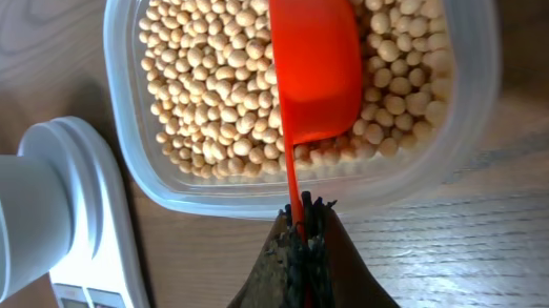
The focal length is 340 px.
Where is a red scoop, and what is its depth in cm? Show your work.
Position in the image: (316, 62)
Edges: (280, 102), (360, 93)
Size in the image = sqrt((360 - 280)^2 + (102 - 93)^2) = 81 px
Physical size ≈ 2.8 cm
Depth = focal length * physical size / size in the image = 340 * 2.8 / 81 = 11.8 cm
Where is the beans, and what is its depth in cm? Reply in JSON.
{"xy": [198, 87], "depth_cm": 15.5}
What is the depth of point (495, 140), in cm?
14.3
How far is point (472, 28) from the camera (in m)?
0.083
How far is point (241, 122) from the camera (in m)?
0.143
